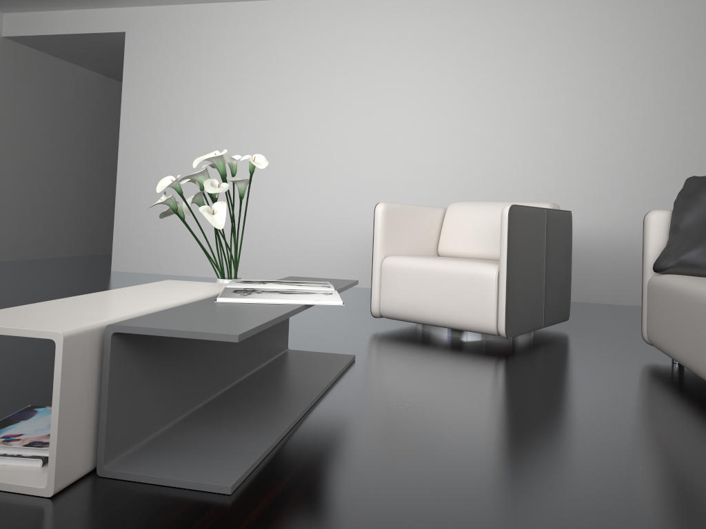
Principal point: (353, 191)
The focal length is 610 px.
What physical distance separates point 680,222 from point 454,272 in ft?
3.28

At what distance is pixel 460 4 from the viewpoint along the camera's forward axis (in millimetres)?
5030

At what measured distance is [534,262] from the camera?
296cm

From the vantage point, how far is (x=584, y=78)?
4.77m

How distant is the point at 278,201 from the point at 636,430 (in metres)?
3.93

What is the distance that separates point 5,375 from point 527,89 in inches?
161

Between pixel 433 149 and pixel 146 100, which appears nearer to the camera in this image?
pixel 433 149

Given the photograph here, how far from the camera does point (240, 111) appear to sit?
5439 millimetres

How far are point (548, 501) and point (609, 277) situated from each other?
3.75 m

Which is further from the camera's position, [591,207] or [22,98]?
[22,98]

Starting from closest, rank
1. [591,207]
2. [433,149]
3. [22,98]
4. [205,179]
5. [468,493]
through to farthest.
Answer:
[468,493] < [205,179] < [591,207] < [433,149] < [22,98]

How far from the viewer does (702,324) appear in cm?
203

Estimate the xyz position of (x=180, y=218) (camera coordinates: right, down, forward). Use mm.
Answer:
(-641, 98, 2264)

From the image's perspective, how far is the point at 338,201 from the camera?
5178 mm

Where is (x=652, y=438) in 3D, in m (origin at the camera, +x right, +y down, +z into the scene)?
(0.81, 0.67, 1.64)

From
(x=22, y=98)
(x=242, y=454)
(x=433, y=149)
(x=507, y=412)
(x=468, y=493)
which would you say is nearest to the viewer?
(x=468, y=493)

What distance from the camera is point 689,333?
2.14 metres

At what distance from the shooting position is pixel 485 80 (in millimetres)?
4949

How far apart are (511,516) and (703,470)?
0.59m

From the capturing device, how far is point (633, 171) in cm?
465

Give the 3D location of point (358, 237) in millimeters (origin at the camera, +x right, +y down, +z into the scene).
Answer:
(49, 385, 5118)

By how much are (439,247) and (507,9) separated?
7.80 ft

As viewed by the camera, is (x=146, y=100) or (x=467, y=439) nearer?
(x=467, y=439)
